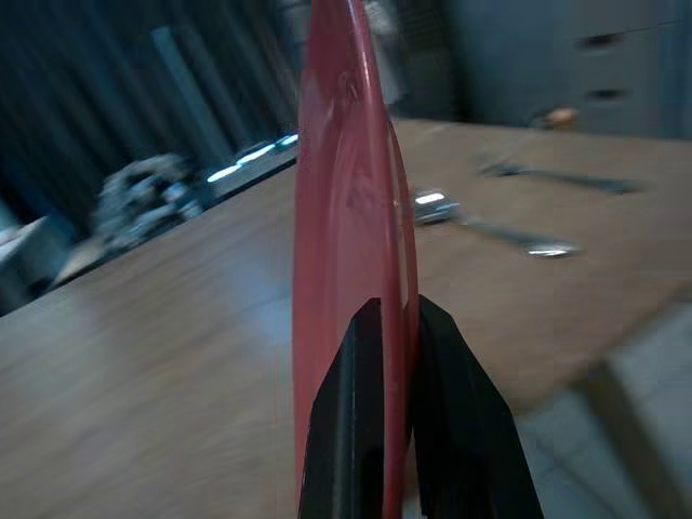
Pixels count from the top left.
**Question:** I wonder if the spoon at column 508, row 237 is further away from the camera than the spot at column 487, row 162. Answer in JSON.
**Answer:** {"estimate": false}

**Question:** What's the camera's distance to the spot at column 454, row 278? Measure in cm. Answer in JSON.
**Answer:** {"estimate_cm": 29.8}

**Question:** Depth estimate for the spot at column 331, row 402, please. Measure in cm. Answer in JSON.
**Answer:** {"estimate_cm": 7.0}

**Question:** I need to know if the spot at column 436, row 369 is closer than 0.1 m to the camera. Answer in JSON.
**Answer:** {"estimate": true}

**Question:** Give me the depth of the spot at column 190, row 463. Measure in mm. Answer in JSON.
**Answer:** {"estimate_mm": 249}

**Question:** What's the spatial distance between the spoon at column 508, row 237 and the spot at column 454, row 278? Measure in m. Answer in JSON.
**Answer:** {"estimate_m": 0.055}

